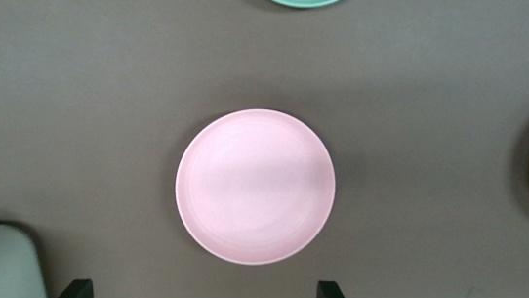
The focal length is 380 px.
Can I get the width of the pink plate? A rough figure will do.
Around 20 centimetres
